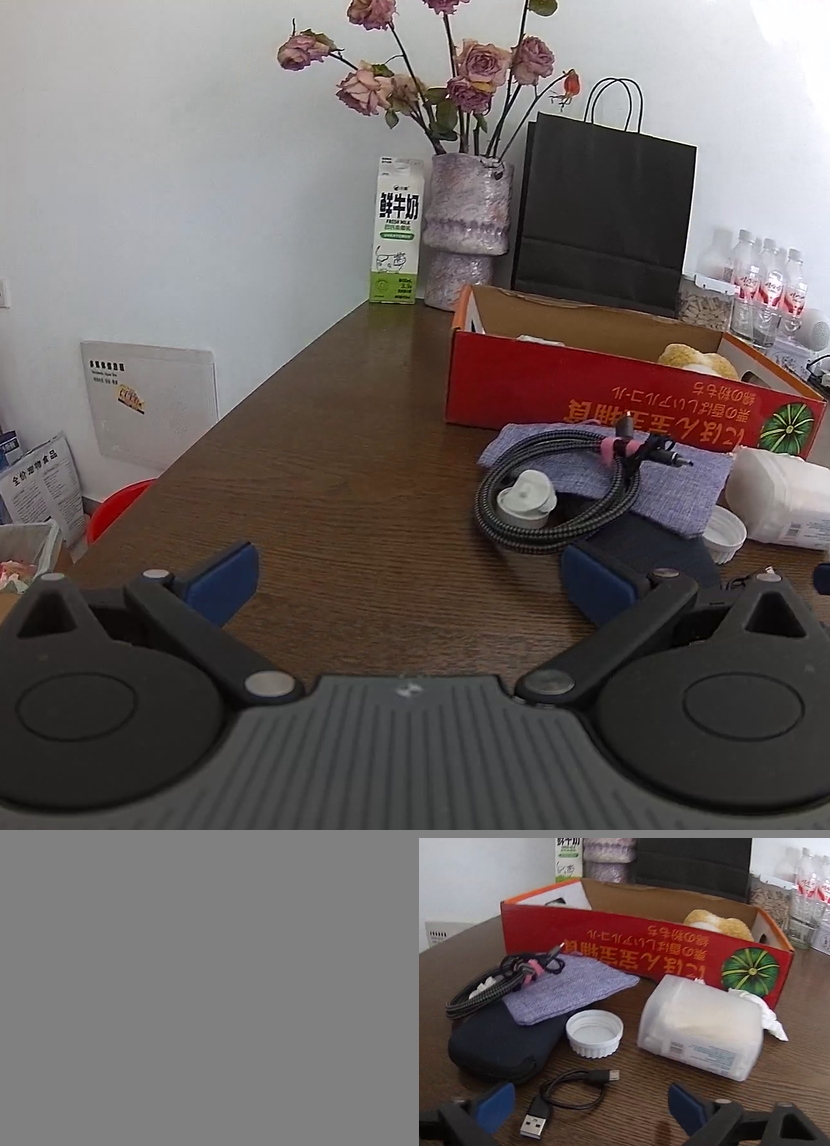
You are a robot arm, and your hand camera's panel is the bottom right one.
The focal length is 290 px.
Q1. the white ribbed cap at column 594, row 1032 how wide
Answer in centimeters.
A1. I'd put it at 4 cm.

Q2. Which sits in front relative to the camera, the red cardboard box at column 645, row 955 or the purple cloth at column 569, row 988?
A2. That would be the purple cloth.

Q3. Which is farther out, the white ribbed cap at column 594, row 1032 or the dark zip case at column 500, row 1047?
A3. Looks like the white ribbed cap.

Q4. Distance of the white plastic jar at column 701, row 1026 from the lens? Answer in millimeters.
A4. Its depth is about 177 mm.

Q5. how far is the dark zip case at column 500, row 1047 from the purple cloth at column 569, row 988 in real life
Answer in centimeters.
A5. Best guess: 7 cm.

